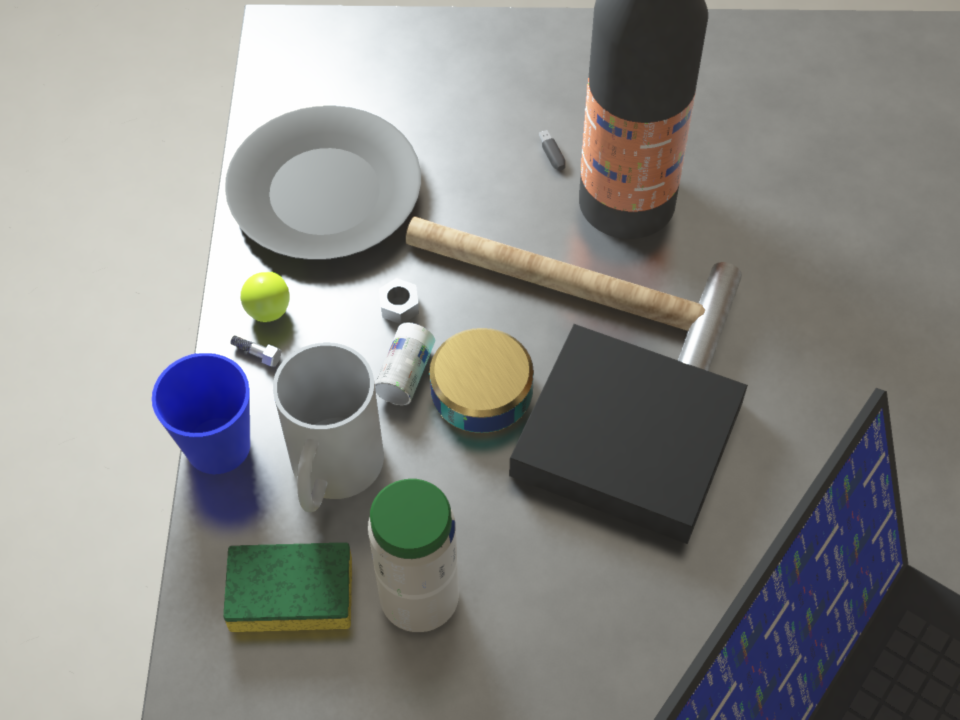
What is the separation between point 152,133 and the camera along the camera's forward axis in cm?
231.2

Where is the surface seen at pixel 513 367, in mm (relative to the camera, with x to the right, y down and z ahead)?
(27, 6, 1180)

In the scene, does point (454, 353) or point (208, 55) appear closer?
point (454, 353)

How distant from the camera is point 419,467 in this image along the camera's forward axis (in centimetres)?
117.2

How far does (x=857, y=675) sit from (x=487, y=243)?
0.470m

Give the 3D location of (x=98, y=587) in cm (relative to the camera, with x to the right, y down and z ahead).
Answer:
(-50.0, 29.8, 190.3)

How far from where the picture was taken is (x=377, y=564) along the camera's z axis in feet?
3.337

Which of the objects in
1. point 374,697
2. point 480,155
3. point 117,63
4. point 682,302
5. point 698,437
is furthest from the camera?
point 117,63

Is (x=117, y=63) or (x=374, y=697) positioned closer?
(x=374, y=697)

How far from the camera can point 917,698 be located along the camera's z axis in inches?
41.56

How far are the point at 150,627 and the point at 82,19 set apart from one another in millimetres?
1110

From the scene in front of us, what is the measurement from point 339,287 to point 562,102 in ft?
0.958

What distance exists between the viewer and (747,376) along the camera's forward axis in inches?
47.82

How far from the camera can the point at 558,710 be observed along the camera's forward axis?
3.494ft

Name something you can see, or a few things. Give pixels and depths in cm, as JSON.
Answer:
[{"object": "plug", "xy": [552, 151], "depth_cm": 133.0}, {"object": "box", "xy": [628, 432], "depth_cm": 115.1}]

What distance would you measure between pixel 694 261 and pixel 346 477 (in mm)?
373

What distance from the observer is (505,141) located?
1.351 metres

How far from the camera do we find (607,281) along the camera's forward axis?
4.054 feet
